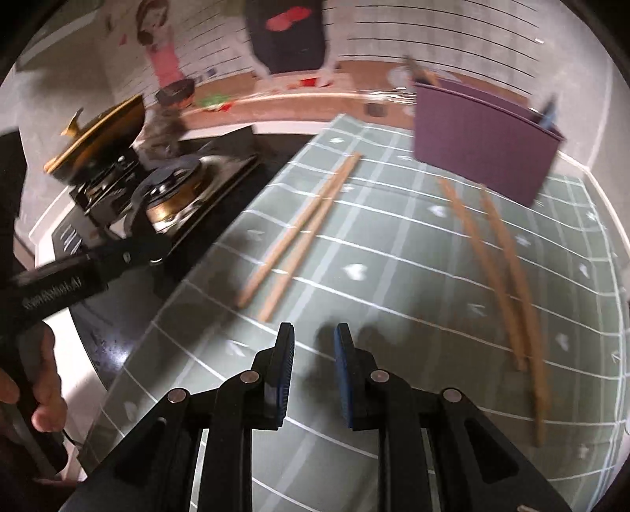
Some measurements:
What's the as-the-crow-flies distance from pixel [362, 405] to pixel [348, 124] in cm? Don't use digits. Thirty-eight centimetres
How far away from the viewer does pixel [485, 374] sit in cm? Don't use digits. Twelve centimetres
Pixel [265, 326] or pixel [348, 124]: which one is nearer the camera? Pixel [265, 326]
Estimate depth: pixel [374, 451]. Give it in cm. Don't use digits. Eleven centimetres
